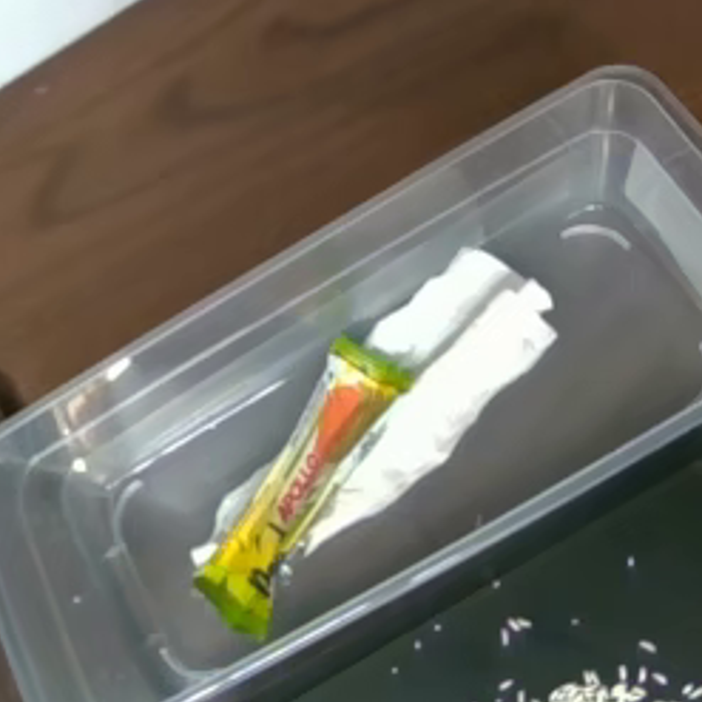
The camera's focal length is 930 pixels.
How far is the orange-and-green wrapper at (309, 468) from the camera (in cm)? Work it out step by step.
Real size ≈ 13.5 cm
Endpoints: (224, 619), (374, 355)
Apparent size = √((374 − 224)² + (619 − 355)²) = 304 px
Depth = focal length × real size ÷ apparent size = 930 × 13.5 ÷ 304 = 41.3 cm
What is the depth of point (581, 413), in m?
0.411
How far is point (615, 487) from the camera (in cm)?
40.2
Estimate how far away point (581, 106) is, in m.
0.366
